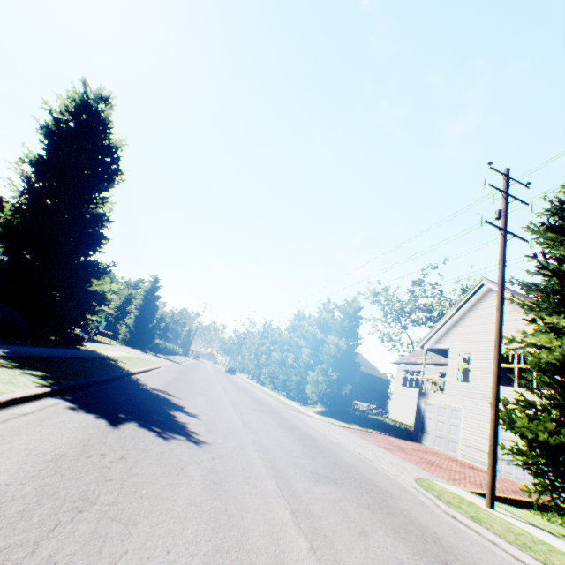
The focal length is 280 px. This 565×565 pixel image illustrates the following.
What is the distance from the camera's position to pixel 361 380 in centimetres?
5809

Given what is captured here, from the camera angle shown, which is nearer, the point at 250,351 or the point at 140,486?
the point at 140,486

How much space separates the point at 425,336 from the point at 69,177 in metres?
25.4

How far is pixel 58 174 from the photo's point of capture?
48.7ft

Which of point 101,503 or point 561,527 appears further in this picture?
point 561,527

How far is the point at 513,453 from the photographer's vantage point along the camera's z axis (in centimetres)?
923

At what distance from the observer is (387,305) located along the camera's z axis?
4519 centimetres

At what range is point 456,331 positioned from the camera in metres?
19.9

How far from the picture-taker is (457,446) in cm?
1686

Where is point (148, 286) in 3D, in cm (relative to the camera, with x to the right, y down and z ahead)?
(-1818, 54, 3841)

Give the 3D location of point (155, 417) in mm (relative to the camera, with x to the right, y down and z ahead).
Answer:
(-2901, 3083, 6469)

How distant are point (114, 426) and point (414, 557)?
4950 mm

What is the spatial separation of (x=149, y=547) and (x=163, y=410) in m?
5.46

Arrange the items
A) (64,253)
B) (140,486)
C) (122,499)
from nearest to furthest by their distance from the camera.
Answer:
(122,499), (140,486), (64,253)

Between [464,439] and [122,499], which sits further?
[464,439]

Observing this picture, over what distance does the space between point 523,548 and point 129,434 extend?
7.33 meters

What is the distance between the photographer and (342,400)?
934 inches

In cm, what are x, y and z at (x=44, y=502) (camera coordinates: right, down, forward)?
(-209, 193, 248)

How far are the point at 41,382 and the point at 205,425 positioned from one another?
3623mm

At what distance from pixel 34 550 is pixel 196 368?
34819mm

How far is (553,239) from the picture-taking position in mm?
10477

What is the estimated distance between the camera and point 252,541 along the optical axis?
2.88 metres

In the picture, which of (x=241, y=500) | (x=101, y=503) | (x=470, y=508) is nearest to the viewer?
(x=101, y=503)
